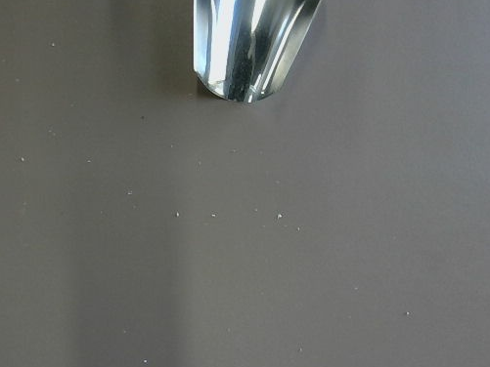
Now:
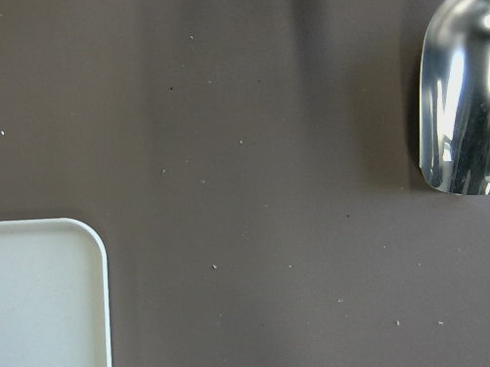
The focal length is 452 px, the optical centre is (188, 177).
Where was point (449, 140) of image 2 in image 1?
[224, 51]
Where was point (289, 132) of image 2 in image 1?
[96, 38]
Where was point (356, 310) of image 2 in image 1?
[143, 202]
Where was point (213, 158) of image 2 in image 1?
[28, 59]
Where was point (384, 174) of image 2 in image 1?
[176, 81]
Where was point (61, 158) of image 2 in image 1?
out of view
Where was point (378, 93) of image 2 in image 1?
[177, 7]
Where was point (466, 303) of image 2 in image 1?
[235, 198]
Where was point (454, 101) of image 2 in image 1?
[228, 12]
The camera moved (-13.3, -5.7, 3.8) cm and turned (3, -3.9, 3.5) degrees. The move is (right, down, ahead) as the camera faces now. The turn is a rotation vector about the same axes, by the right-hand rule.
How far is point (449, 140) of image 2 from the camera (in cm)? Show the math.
Same point in image 1: (224, 51)
Lens distortion: small
Without the rotation = (224, 51) rotated by (-3, 3.9, -3.5) degrees = (247, 72)
Parallax in x = 247 − 449 = -202 px
Pixels from centre = 247 − 188 = 59 px
Depth = (focal length × move right − pixels from centre × move ahead) / parallax = (452 × (-13.3) − 59 × 3.8) / (-202) = (-6011.6 − 224.2) / (-202) = -6235.8 / (-202) = 30.9 cm
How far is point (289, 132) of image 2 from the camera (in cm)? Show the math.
Same point in image 1: (96, 38)
Lens distortion: small
Without the rotation = (96, 38) rotated by (-3, 3.9, -3.5) degrees = (121, 70)
Parallax in x = 121 − 289 = -168 px
Pixels from centre = 121 − 188 = -67 px
Depth = (focal length × move right − pixels from centre × move ahead) / parallax = (452 × (-13.3) − (-67) × 3.8) / (-168) = (-6011.6 − (-254.6)) / (-168) = -5757 / (-168) = 34.3 cm
